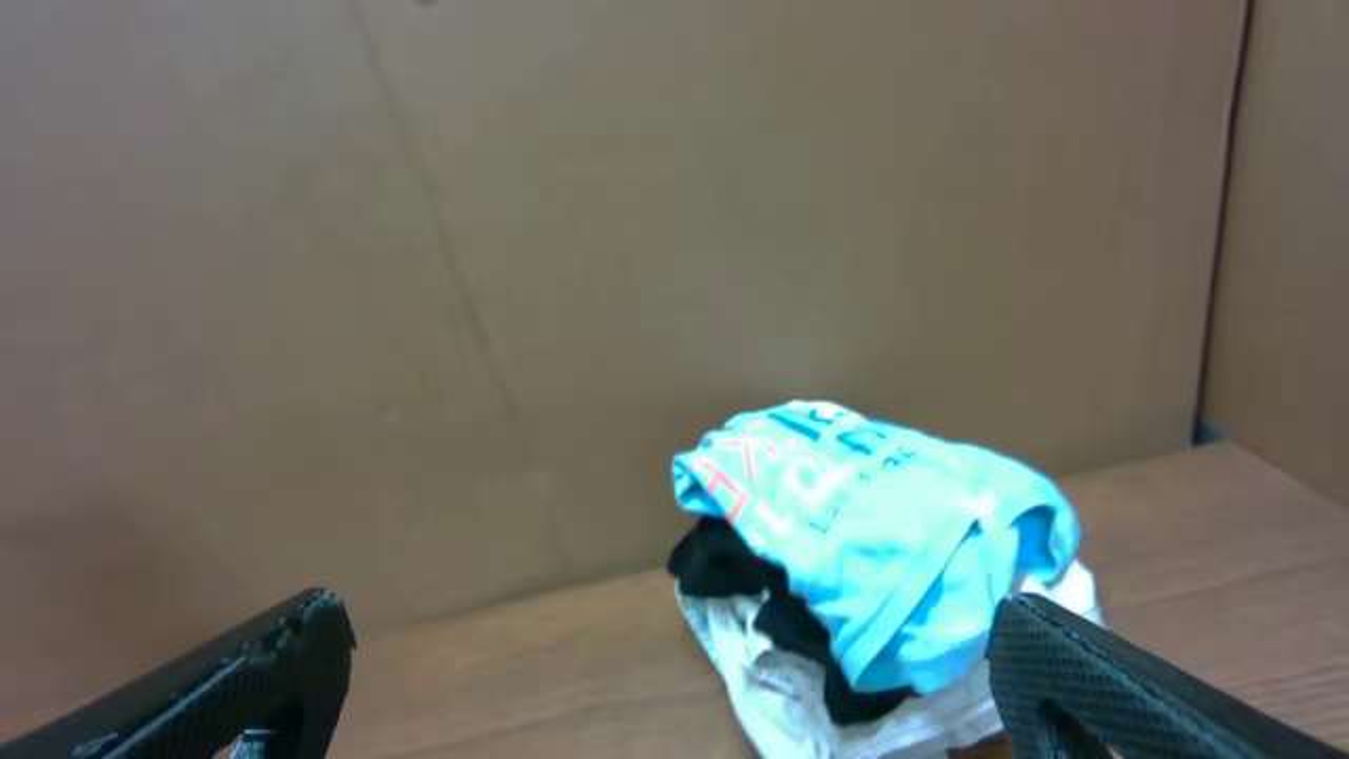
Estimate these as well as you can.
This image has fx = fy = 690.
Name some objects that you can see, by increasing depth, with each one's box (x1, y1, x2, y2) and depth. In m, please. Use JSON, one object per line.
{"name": "light blue cloth", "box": [672, 401, 1081, 694], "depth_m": 0.425}
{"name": "white cloth", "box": [677, 561, 1102, 759], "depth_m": 0.460}
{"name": "black cloth", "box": [666, 517, 915, 725], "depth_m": 0.525}

